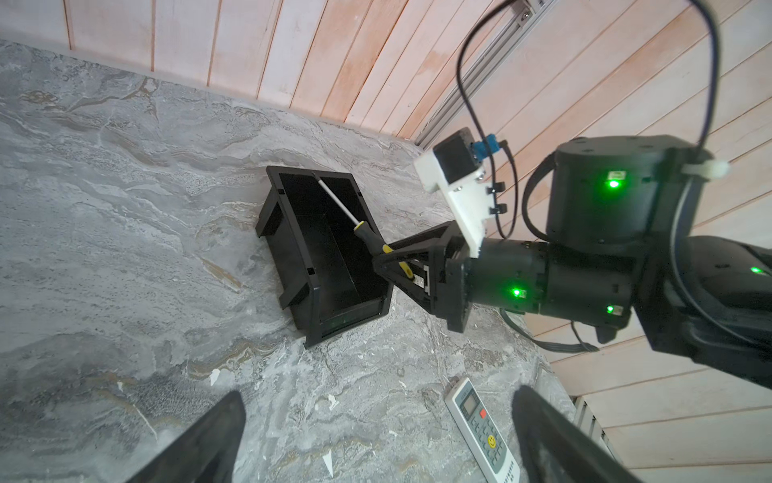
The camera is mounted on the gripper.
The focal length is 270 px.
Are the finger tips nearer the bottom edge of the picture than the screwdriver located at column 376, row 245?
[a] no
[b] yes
[b] yes
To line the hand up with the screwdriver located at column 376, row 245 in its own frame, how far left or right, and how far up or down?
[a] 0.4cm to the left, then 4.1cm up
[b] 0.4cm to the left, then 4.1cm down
[b] 0.4cm to the left, then 4.1cm down
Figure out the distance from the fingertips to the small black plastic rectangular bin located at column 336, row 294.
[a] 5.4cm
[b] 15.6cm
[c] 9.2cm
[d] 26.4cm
[d] 26.4cm
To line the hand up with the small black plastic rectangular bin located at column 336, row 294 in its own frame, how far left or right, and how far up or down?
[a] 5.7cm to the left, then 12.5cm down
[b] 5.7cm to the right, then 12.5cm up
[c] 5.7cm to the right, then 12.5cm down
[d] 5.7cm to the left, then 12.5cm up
[a] 5.7cm to the left, then 12.5cm down
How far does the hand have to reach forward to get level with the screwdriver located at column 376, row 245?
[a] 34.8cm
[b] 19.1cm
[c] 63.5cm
[b] 19.1cm
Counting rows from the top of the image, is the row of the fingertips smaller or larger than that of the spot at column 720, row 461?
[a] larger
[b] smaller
[b] smaller
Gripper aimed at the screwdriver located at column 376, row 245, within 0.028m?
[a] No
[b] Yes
[a] No
